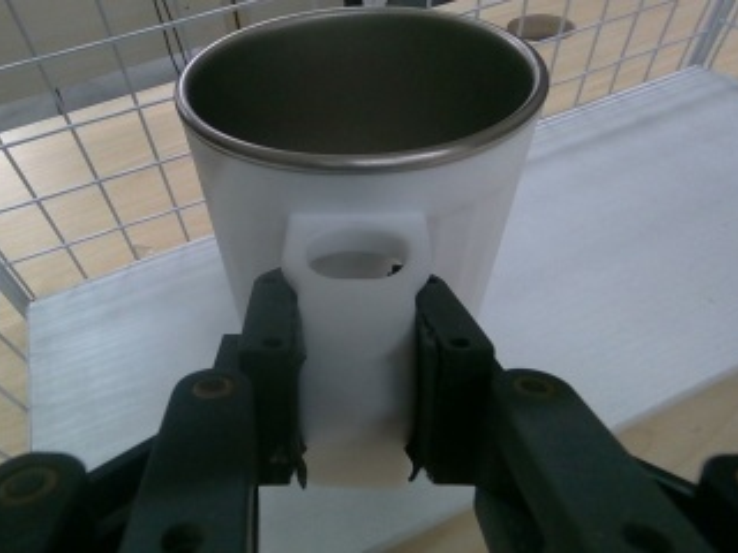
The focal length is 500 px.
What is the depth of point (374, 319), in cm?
8.3
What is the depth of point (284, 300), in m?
0.087
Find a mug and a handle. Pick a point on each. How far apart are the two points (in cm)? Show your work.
Mug: pixel (400, 194), depth ~ 9.3 cm
Handle: pixel (354, 436), depth ~ 8.3 cm
Difference in the image plane ~ 4.3 cm
Depth difference = 9.3 - 8.3 = 1.0 cm
Distance = sqrt(difference in the image plane**2 + depth difference**2) = sqrt(4.3**2 + 1.0**2) = 4.4 cm
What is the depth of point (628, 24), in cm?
36.8
